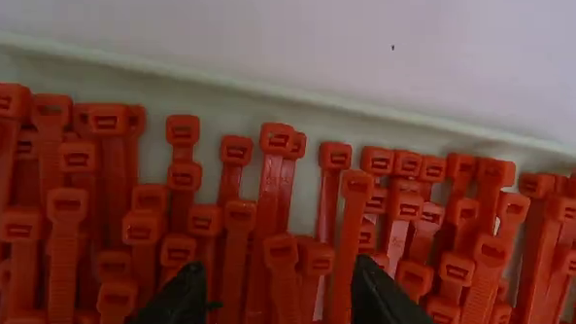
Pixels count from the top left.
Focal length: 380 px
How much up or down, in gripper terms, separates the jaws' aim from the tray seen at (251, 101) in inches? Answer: 1.3 up
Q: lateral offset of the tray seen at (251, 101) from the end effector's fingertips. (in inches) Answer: 0.3 left
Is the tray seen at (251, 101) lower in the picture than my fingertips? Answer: no
